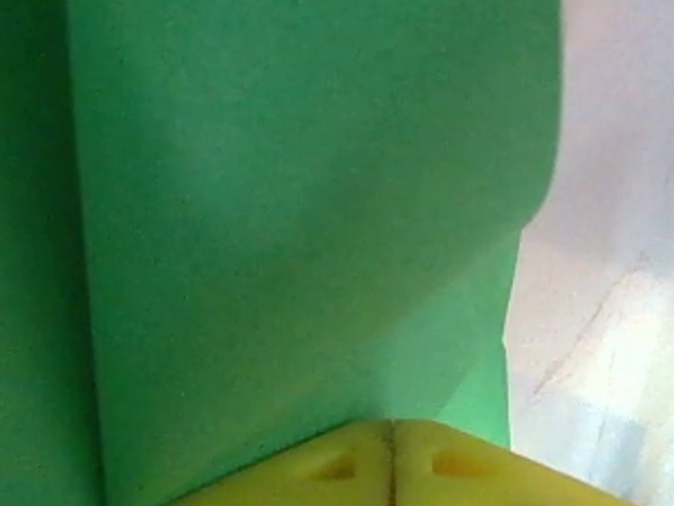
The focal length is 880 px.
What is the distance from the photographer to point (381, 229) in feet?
0.282

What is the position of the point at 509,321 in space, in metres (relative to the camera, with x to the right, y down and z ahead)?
(0.024, 0.009, 0.125)

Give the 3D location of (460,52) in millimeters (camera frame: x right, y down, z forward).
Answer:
(12, -20, 87)

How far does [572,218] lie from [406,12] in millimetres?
64

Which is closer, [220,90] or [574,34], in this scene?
[220,90]

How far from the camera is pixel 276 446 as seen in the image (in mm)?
86

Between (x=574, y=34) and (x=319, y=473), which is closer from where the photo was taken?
(x=319, y=473)

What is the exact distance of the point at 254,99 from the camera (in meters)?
0.068

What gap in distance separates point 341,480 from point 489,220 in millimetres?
36

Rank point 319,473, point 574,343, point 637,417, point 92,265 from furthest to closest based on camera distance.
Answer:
point 637,417 > point 574,343 > point 319,473 > point 92,265

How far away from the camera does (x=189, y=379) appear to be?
7.3 cm

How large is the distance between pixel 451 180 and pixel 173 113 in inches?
1.51

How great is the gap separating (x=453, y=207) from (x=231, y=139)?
3.4 centimetres

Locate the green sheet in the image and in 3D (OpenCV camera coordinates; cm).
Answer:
[289,52], at (-0.4, -1.6, 6.9)

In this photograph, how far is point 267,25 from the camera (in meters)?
0.066

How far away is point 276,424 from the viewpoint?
0.277 ft

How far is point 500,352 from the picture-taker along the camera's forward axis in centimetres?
11.9

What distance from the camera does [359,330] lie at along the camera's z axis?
0.089 metres
